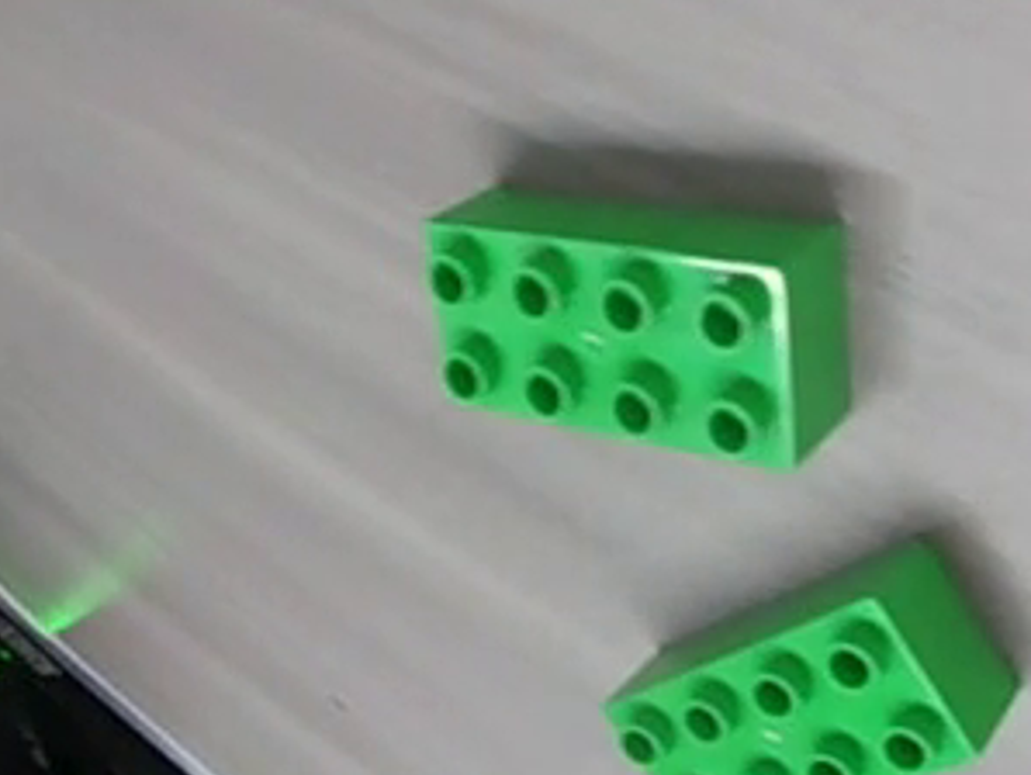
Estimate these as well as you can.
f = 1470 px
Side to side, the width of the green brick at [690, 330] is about 3.4 cm.
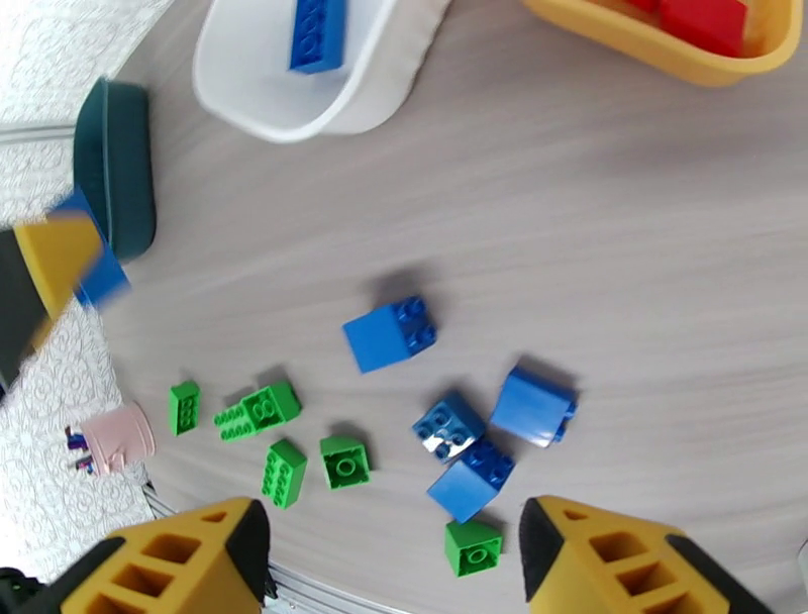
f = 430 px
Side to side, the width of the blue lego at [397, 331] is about 3.0 cm.
